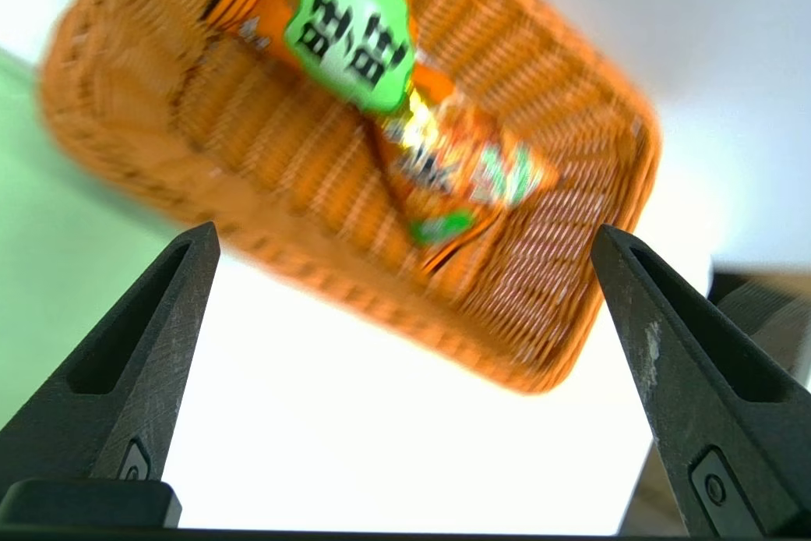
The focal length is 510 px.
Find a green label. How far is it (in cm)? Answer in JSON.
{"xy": [347, 35], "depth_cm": 24.2}
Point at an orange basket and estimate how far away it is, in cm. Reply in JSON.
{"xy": [191, 121], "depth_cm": 28.8}
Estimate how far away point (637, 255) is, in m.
0.106
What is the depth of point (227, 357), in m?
0.303
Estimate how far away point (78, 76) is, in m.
0.203
